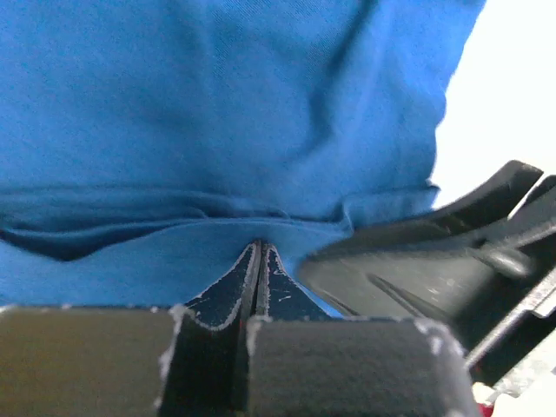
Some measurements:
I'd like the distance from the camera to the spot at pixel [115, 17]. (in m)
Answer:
around 0.105 m
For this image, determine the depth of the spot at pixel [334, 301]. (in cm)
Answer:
around 16.4 cm
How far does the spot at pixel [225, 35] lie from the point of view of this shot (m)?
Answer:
around 0.125 m
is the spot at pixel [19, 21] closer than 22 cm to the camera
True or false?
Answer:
true
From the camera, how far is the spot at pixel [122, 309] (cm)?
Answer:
around 3.4 cm
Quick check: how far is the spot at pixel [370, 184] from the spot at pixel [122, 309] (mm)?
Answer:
around 175 mm
